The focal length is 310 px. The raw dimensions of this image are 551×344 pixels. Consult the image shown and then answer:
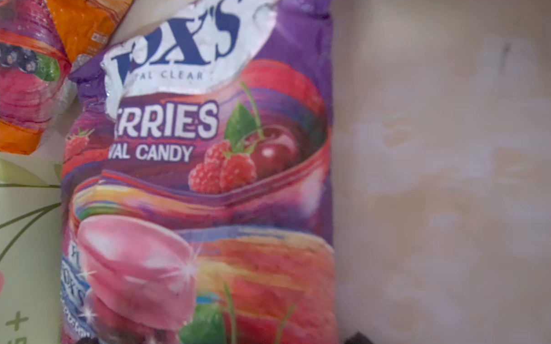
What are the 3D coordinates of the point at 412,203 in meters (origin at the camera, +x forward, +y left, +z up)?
(0.103, -0.041, -0.009)

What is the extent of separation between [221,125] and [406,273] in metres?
0.071

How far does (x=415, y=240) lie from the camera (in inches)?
4.02

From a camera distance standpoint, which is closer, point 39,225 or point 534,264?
point 534,264

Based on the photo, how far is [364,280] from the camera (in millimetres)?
106

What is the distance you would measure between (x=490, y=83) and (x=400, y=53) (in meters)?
0.026

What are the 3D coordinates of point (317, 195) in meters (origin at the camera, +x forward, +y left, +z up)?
(0.085, -0.010, -0.006)

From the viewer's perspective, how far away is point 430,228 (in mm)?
101

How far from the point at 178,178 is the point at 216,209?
0.016 meters

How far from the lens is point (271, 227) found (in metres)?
0.081

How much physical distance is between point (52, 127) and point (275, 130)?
0.449 ft

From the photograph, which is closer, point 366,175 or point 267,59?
point 267,59

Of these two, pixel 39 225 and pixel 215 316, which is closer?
pixel 215 316

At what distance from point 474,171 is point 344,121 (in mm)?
39

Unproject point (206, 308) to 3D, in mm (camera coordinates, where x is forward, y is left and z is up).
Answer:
(83, 20, -36)

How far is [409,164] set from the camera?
4.13 inches

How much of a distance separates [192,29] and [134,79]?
26mm

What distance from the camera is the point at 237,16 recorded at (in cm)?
9.4

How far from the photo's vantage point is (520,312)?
9.2cm

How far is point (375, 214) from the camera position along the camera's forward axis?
107mm

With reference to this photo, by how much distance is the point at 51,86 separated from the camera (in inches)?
5.34
